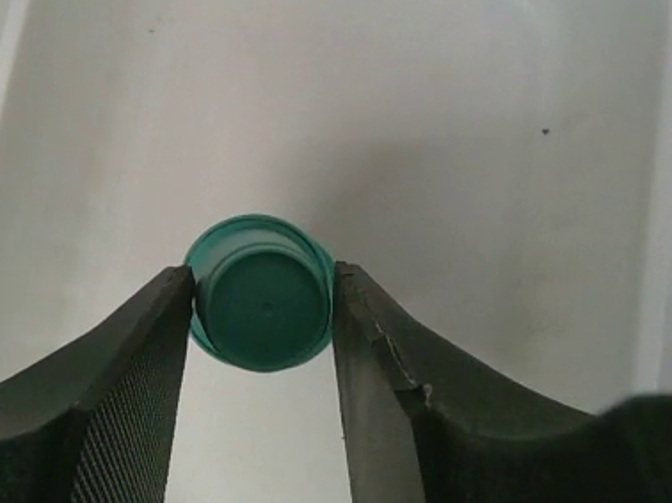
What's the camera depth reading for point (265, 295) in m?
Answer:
0.142 m
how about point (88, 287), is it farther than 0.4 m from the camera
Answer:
no
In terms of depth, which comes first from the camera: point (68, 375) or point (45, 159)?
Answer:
point (68, 375)
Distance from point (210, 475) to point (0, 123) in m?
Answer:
0.123 m
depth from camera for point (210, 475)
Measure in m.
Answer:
0.219 m
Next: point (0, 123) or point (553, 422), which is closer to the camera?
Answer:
point (553, 422)
